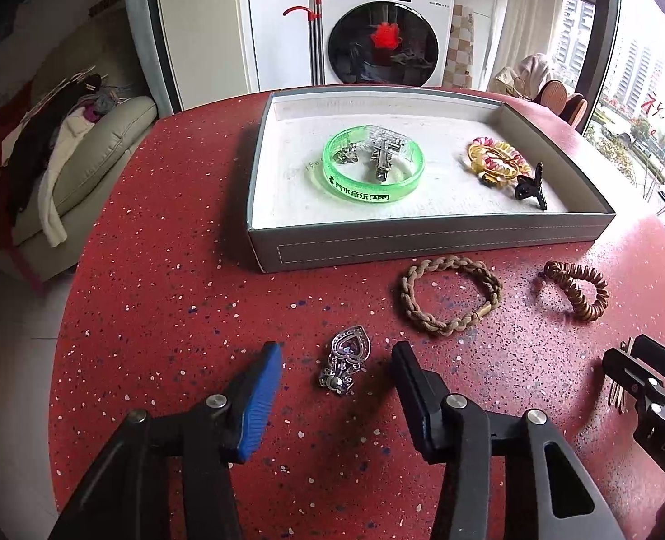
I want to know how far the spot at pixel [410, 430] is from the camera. Roughly 7.8 cm.
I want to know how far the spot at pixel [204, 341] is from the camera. Roughly 13.3 cm.
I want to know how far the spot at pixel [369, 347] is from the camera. Roughly 12.2 cm.
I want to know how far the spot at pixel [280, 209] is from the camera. Roughly 18.2 cm.
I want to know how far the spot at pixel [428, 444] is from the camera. Roughly 6.3 cm.
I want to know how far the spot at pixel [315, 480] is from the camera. Roughly 9.4 cm.
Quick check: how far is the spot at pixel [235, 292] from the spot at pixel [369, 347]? Somewhere around 8.0 cm.
